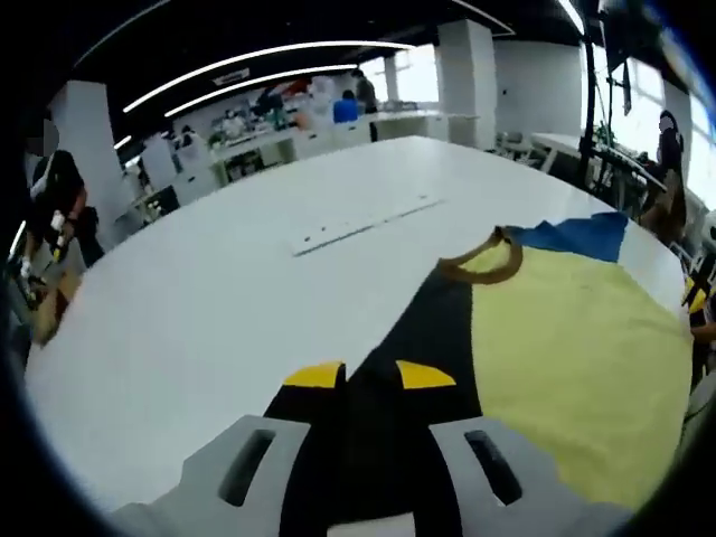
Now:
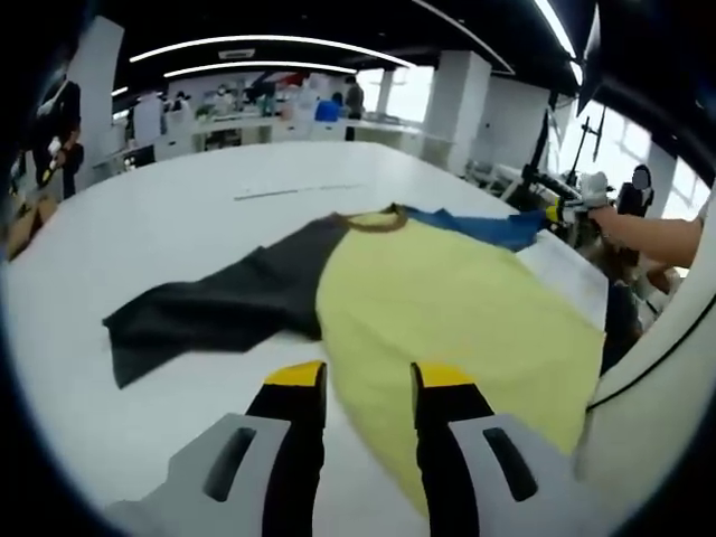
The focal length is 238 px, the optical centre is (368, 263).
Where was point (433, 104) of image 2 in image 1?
[444, 81]
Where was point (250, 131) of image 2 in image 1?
[269, 148]
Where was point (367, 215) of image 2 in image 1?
[478, 254]
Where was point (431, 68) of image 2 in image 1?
[430, 46]
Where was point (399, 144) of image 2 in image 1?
[427, 131]
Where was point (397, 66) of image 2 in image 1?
[396, 51]
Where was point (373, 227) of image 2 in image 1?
[495, 273]
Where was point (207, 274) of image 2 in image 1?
hidden
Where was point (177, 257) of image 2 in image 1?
[248, 379]
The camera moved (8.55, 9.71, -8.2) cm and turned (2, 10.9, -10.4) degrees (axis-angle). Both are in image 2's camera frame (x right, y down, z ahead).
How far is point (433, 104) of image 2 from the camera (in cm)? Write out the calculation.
Match in image 1: (444, 81)
Lens distortion: too large to triangulate
Estimated depth ≈ 365.2 cm
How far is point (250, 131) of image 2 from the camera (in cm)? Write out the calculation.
Match in image 1: (269, 148)
Lens distortion: too large to triangulate
Estimated depth ≈ 372.7 cm
